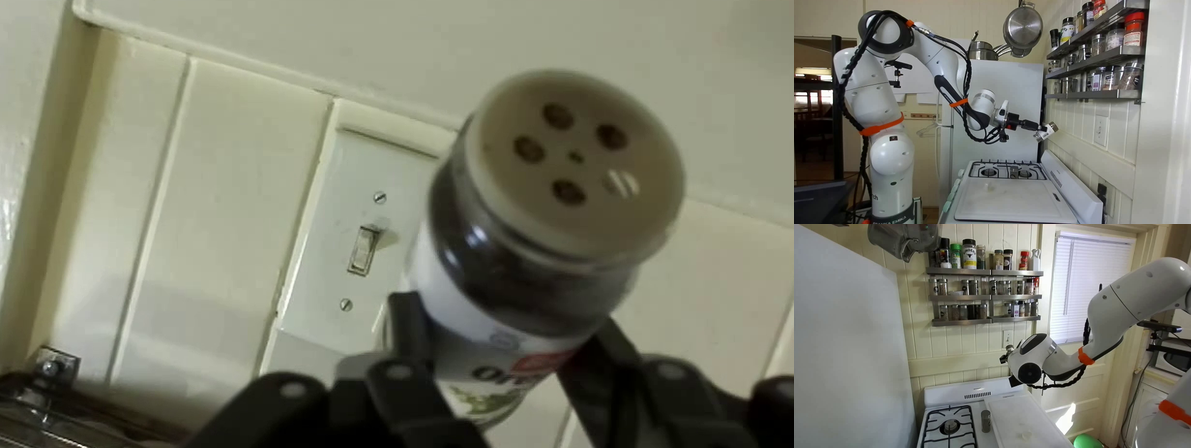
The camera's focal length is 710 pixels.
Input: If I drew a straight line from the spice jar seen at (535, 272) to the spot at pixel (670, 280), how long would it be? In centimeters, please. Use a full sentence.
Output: The actual distance between the spice jar seen at (535, 272) and the spot at pixel (670, 280) is close to 25.1 cm.
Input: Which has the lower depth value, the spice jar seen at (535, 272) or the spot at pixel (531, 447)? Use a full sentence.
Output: For the spice jar seen at (535, 272) versus the spot at pixel (531, 447), closer to the camera is the spice jar seen at (535, 272).
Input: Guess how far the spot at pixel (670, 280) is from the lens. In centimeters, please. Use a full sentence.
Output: Seen from the camera, the spot at pixel (670, 280) lies at a depth of 34.7 cm.
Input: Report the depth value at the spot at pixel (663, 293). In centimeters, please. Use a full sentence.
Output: The spot at pixel (663, 293) is at a depth of 34.8 cm.
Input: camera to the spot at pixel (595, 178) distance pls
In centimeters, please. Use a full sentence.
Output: In this image, the depth of the spot at pixel (595, 178) is roughly 12.1 cm.
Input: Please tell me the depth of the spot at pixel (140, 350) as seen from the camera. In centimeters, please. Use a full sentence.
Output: The distance from the camera to the spot at pixel (140, 350) is 36.9 cm.
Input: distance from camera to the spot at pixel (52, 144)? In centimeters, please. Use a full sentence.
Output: In this image, the depth of the spot at pixel (52, 144) is roughly 35.8 cm.
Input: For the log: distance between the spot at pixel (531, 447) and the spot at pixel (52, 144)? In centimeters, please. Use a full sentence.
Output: Between the spot at pixel (531, 447) and the spot at pixel (52, 144), the distance is 29.1 cm.
